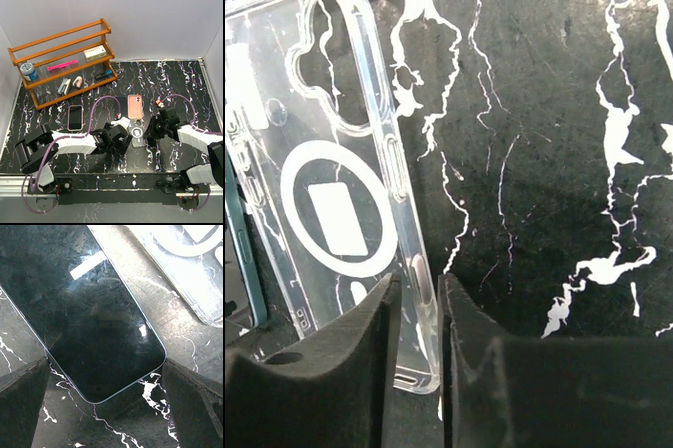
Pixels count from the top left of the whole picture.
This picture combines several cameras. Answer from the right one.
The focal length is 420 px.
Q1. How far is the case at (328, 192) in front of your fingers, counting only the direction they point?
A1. It's 1.4 in.

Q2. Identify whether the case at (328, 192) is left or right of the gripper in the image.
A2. Easy: left.

